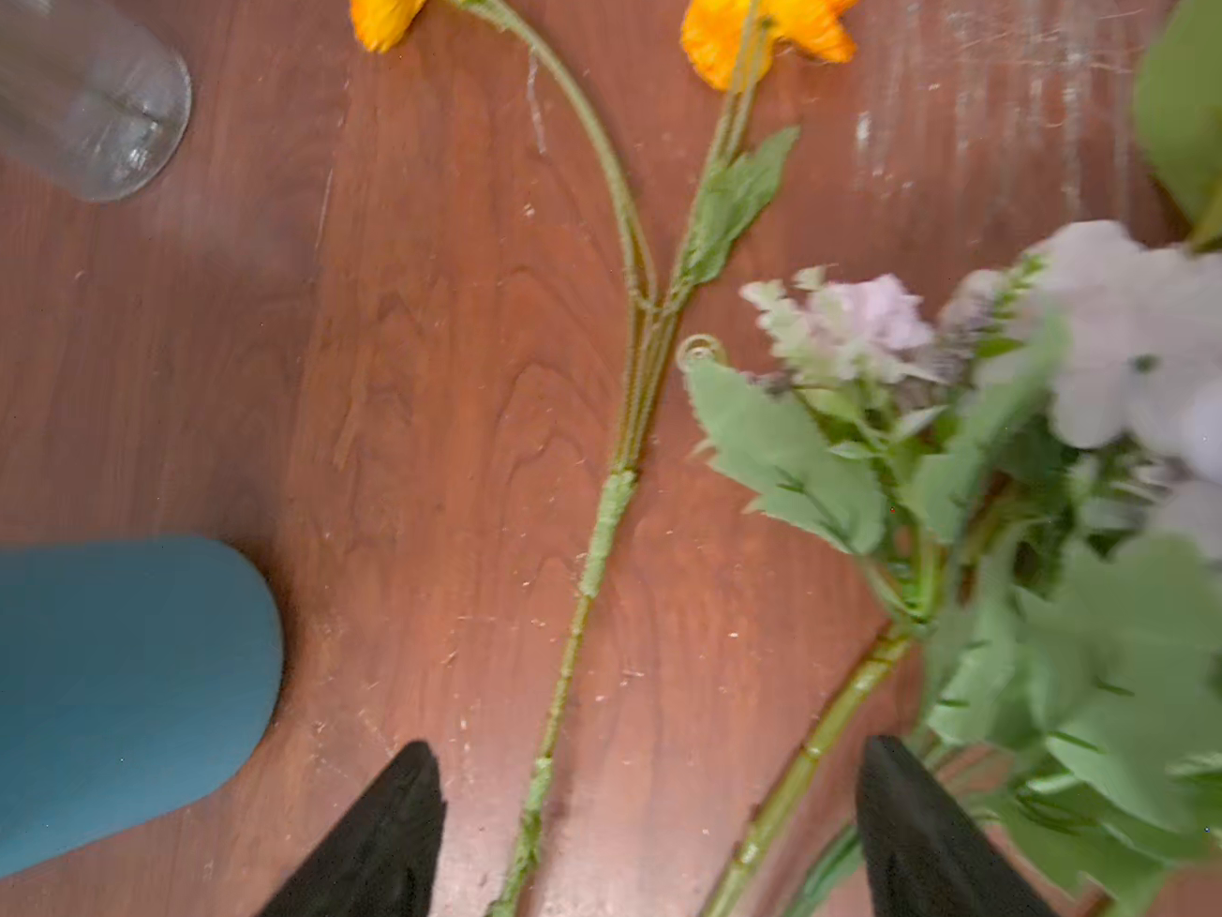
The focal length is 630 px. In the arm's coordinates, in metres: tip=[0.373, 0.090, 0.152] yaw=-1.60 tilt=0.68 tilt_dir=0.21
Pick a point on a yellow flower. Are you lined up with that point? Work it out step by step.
Yellow flower: at (606, 508)
Going straight down, the gripper lands at: (733, 645)
Error right in the picture ≈ -0.046 m
Error up in the picture ≈ 0.047 m
Picture right, in the arm's axes = (cos(yaw), sin(yaw)) = (cos(-1.60), sin(-1.60)) = (-0.029, -1.000)
Picture up, in the arm's axes = (-sin(yaw), cos(yaw)) = (1.000, -0.029)
Move = error right × picture right + error up × picture up = -0.046 × (-0.029, -1.000) + 0.047 × (1.000, -0.029) = (0.048, 0.045) m
Goal = tip + move = (0.373, 0.090) + (0.048, 0.045) = (0.421, 0.135) m
Length of the move = √(0.048² + 0.045²) = 0.066 m
Lined up (within 0.02 m)? 0.066 ≥ 0.02, so no
